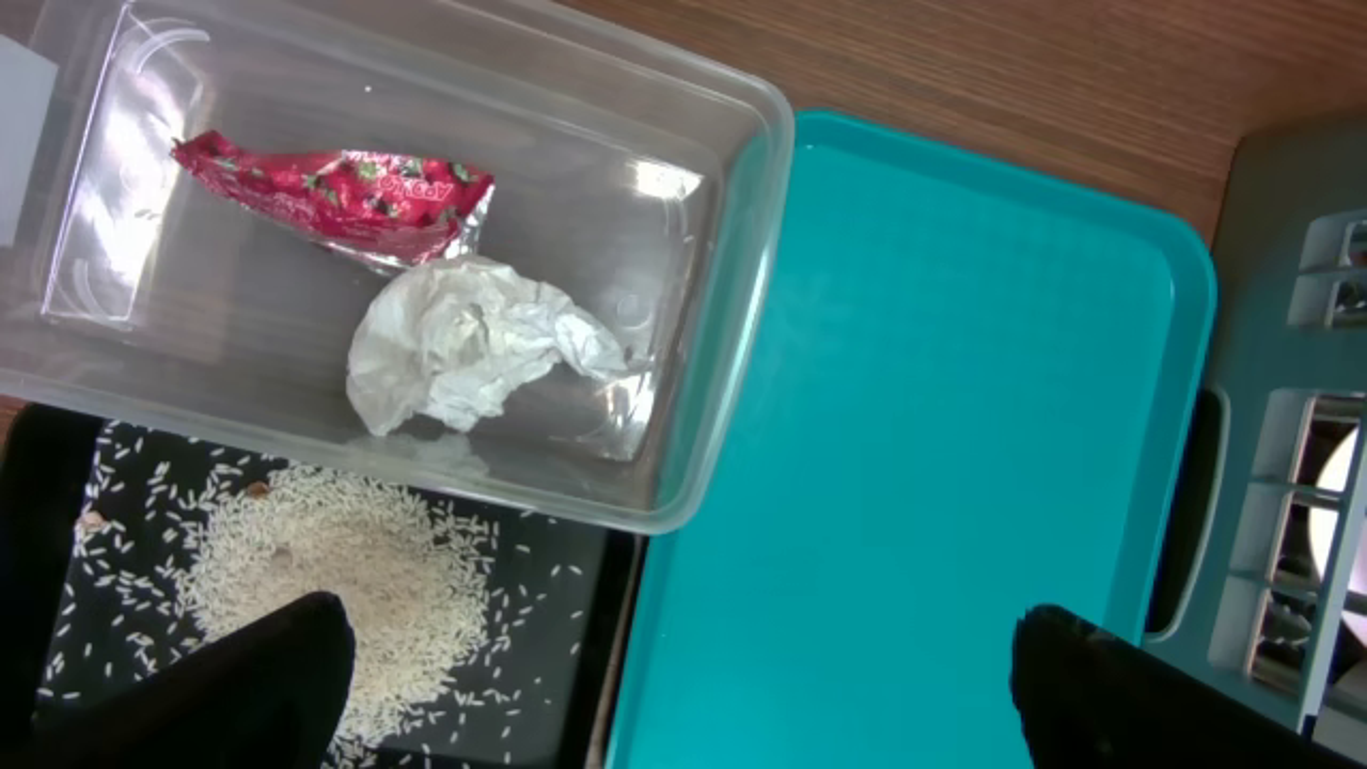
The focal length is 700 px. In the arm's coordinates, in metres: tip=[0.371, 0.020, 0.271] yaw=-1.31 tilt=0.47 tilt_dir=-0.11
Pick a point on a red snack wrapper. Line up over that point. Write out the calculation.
Red snack wrapper: at (391, 210)
Spot straight below the gripper: (589, 440)
Error right in the picture: about -0.095 m
Error up in the picture: about 0.112 m
Picture right, in the arm's axes = (cos(yaw), sin(yaw)) = (cos(-1.31), sin(-1.31)) = (0.258, -0.966)
Picture up, in the arm's axes = (-sin(yaw), cos(yaw)) = (0.966, 0.258)
Move = error right * picture right + error up * picture up = -0.095 * (0.258, -0.966) + 0.112 * (0.966, 0.258) = (0.084, 0.121) m
Goal = tip + move = (0.371, 0.020) + (0.084, 0.121) = (0.455, 0.141) m
Distance to move = sqrt(0.084^2 + 0.121^2) = 0.147 m
Lined up before moving (within 0.02 m)? 0.147 >= 0.02, so no
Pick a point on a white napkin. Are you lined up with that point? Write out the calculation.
White napkin: at (466, 332)
Spot straight below the gripper: (589, 440)
Error right in the picture: about -0.059 m
Error up in the picture: about 0.055 m
Picture right, in the arm's axes = (cos(yaw), sin(yaw)) = (cos(-1.31), sin(-1.31)) = (0.258, -0.966)
Picture up, in the arm's axes = (-sin(yaw), cos(yaw)) = (0.966, 0.258)
Move = error right * picture right + error up * picture up = -0.059 * (0.258, -0.966) + 0.055 * (0.966, 0.258) = (0.038, 0.071) m
Goal = tip + move = (0.371, 0.020) + (0.038, 0.071) = (0.409, 0.091) m
Distance to move = sqrt(0.038^2 + 0.071^2) = 0.081 m
Lined up (within 0.02 m)? 0.081 >= 0.02, so no
